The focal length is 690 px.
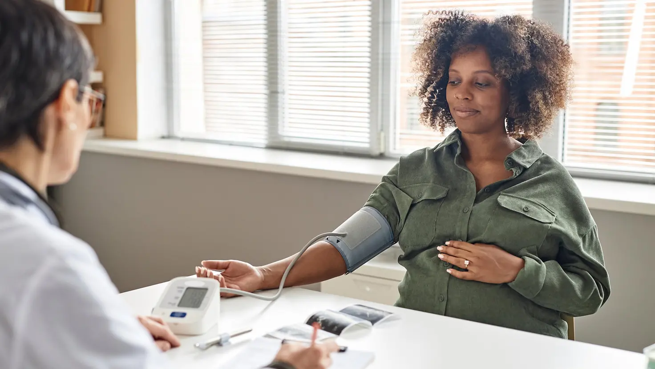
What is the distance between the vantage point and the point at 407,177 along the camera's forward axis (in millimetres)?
1817

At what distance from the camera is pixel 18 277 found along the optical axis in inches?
26.2

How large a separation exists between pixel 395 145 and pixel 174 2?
56.0 inches

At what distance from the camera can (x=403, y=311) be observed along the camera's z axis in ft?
4.89

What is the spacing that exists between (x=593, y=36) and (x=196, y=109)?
1.94m

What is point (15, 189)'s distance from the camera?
2.49ft

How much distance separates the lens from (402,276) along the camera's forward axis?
2.29 meters

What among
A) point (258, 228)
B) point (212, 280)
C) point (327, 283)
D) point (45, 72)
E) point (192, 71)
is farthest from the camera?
point (192, 71)

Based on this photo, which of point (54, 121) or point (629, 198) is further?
point (629, 198)

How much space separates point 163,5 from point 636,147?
7.70 ft

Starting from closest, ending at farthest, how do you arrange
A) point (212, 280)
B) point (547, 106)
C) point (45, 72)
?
point (45, 72) < point (212, 280) < point (547, 106)

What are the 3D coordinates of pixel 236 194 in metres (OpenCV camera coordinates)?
(-0.40, 0.05, 3.00)

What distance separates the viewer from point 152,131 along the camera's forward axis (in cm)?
351

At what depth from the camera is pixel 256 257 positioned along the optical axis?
296 cm

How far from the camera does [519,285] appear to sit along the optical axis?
4.98ft

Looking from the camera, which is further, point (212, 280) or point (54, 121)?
point (212, 280)

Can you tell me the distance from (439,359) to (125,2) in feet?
8.90

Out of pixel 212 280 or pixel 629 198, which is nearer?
pixel 212 280

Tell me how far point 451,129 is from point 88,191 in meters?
1.88

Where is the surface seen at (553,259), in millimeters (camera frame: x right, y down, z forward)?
(531, 175, 1611)

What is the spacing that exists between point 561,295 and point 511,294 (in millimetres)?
110

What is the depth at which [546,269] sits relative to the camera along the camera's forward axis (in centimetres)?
153

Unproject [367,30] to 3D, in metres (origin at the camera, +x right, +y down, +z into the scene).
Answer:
(0.17, -0.64, 2.84)
